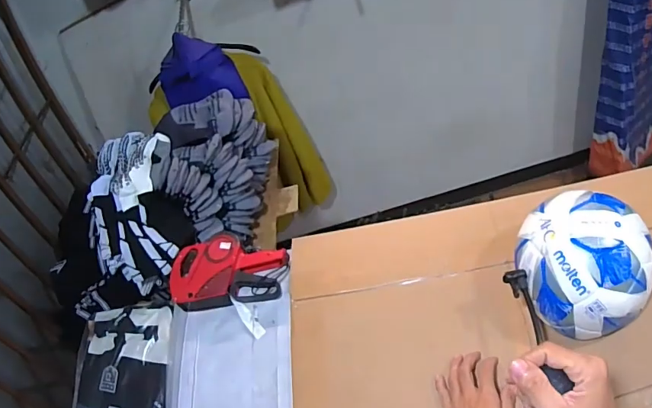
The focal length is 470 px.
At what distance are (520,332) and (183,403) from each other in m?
0.56

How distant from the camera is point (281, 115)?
154.0cm

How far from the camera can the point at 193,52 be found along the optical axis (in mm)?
1257

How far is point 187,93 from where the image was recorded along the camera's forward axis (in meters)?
1.30

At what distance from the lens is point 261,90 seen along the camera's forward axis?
1.45m

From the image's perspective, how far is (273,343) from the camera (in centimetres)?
74.4

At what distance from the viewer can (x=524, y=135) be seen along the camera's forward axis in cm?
178.6

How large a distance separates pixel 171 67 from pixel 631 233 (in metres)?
1.23

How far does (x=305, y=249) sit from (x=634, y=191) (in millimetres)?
578

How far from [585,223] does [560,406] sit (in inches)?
11.72

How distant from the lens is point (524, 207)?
0.75 meters

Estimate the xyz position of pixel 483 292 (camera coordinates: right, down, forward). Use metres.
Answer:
(0.234, 0.137, 0.672)

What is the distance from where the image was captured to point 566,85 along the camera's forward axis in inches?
65.61

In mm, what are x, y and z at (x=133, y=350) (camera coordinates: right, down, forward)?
(-383, 272, 812)

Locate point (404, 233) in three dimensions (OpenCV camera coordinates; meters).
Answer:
(0.134, 0.051, 0.794)

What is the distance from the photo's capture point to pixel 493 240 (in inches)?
28.53
